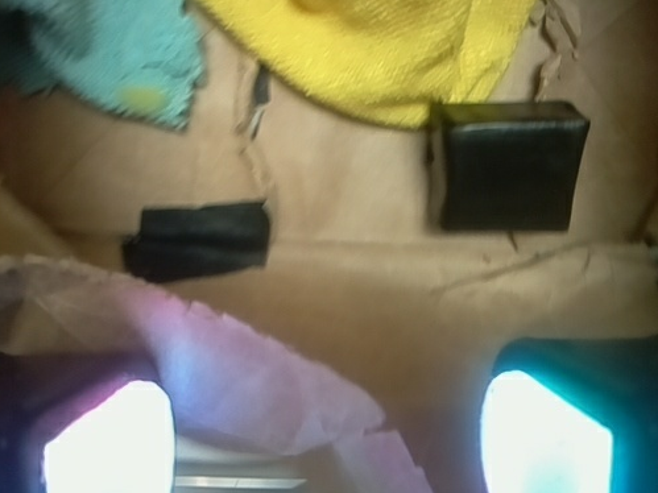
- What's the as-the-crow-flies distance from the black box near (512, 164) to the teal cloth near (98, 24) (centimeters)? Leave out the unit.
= 13.9
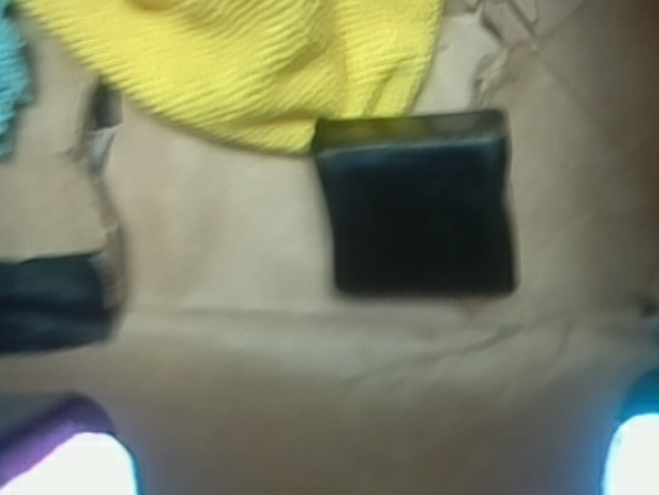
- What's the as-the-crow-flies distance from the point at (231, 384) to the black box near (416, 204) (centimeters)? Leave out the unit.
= 7.3
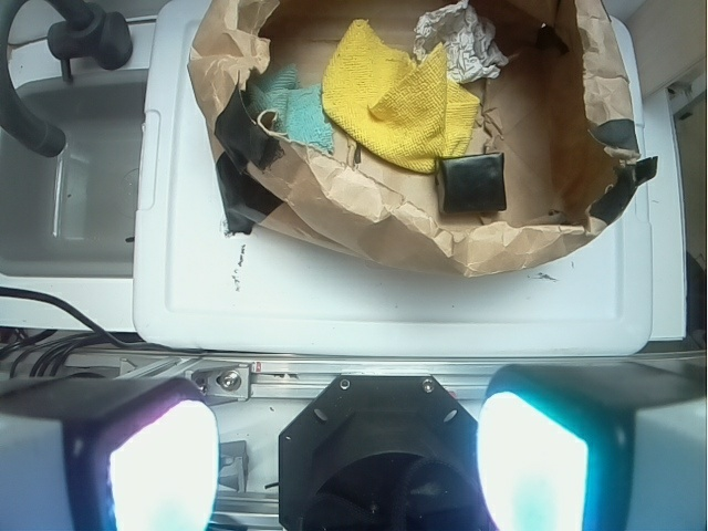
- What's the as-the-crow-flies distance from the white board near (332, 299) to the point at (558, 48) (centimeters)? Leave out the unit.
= 26.3
